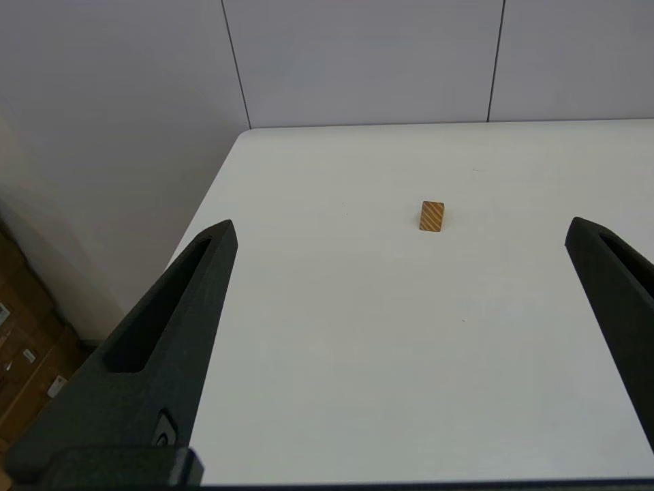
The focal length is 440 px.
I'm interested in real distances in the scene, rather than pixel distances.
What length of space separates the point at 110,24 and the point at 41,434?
76.8 cm

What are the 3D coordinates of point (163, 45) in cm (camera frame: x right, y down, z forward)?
(-24.6, -30.4, 69.9)

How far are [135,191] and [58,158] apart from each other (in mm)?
138

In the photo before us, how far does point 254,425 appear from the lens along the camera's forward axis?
34.6cm

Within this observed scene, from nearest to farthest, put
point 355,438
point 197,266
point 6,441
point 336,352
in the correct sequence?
point 197,266 → point 355,438 → point 336,352 → point 6,441

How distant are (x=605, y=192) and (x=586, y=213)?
0.061 metres

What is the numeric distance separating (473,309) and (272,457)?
0.221 meters

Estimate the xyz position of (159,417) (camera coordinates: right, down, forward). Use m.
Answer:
(-0.027, 0.028, 0.075)

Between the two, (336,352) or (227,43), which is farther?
(227,43)

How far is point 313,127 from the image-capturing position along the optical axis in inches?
29.17

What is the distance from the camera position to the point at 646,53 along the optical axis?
0.623 metres

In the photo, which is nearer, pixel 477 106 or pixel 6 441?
pixel 477 106

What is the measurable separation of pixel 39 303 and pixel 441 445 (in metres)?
1.153

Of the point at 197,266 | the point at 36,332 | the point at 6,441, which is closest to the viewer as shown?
the point at 197,266

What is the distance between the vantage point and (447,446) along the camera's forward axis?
0.315 meters

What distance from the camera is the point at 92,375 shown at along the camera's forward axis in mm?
75

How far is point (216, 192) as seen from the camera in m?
0.612

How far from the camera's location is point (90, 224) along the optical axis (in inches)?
38.24

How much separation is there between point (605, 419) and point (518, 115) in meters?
0.537

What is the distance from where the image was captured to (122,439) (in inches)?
2.56

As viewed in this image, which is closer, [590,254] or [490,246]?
[590,254]

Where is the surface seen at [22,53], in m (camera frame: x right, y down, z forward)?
(-0.467, -0.297, 0.736)

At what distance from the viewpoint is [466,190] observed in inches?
22.21
